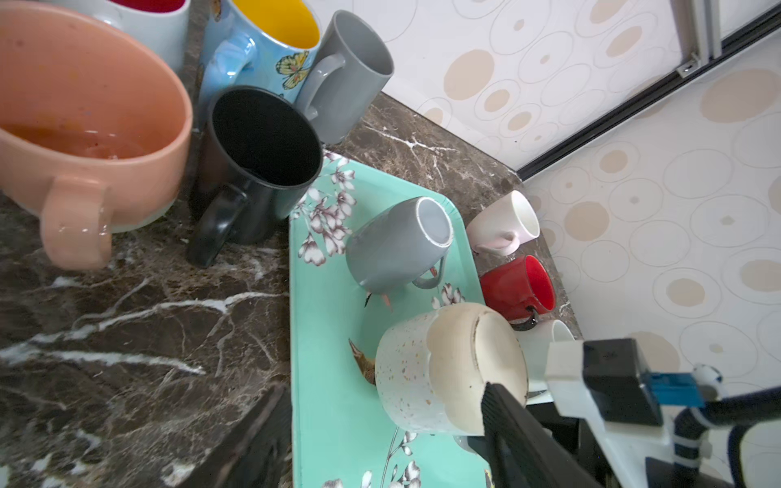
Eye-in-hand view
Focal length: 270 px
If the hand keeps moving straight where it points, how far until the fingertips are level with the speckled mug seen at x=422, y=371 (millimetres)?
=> 74
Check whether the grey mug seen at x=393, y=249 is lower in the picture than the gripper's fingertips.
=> no
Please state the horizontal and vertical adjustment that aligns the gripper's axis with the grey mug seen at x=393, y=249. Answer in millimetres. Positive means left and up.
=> [-6, -35]
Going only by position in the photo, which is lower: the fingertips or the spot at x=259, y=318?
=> the fingertips
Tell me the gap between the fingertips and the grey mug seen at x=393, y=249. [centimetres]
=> 17.3
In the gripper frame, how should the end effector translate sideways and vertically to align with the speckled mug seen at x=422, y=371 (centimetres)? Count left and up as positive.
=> [-2.5, -7.8]
